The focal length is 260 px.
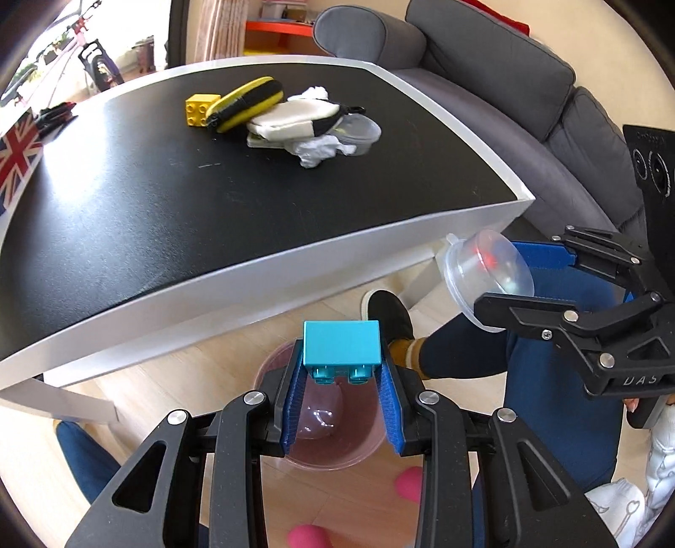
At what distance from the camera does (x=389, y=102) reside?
1.093ft

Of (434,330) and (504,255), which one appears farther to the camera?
(434,330)

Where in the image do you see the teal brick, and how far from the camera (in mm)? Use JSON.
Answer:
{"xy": [342, 347], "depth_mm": 101}

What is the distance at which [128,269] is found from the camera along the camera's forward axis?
121 mm

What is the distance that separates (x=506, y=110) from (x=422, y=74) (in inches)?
16.92

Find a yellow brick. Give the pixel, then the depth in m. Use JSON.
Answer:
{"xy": [201, 110], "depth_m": 0.183}

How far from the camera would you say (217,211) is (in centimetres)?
15.6

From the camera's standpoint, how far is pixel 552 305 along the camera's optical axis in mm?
86

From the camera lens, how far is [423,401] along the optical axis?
75 mm

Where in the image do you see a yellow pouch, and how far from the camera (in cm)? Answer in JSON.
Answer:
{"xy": [249, 103], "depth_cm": 15.8}

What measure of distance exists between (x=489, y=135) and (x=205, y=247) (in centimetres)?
69.4

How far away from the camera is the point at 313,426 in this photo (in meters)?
0.485

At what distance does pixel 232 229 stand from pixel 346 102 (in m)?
0.271

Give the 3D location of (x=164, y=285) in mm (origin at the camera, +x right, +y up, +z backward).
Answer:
(-101, 1, -125)

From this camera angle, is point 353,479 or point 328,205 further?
point 353,479

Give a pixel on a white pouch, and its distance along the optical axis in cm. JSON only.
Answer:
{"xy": [295, 122], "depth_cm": 16.0}

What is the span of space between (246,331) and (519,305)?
56.2cm

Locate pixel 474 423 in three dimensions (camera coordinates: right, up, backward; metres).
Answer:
(0.045, -0.046, -0.069)

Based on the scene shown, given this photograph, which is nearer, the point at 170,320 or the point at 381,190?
the point at 170,320

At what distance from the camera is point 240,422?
64mm

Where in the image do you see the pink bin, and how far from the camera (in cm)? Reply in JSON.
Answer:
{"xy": [338, 426], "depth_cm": 49.9}

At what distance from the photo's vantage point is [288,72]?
1.077ft

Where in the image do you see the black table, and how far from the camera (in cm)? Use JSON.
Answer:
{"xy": [177, 219], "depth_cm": 14.6}
